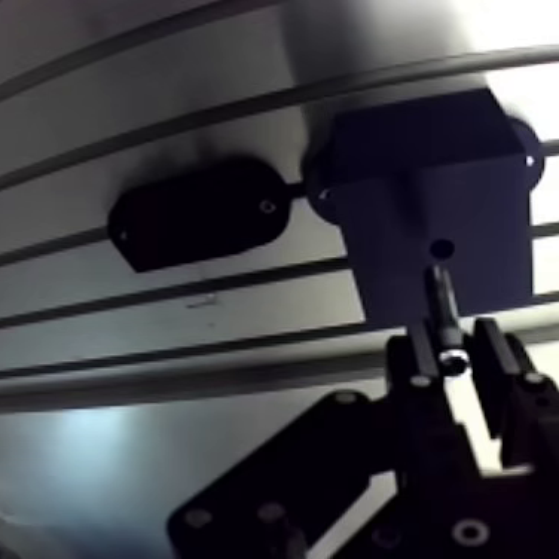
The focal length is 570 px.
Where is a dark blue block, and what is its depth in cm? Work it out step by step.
Pixel: (445, 223)
Edges: (335, 225), (530, 193)
Size in the image = √((530 − 335)² + (225 − 193)²) = 198 px
Real size ≈ 7.6 cm
Depth = focal length × real size / size in the image = 570 × 7.6 / 198 = 21.9 cm
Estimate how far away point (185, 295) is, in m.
0.34
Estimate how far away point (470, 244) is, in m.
0.22
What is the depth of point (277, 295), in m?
0.33
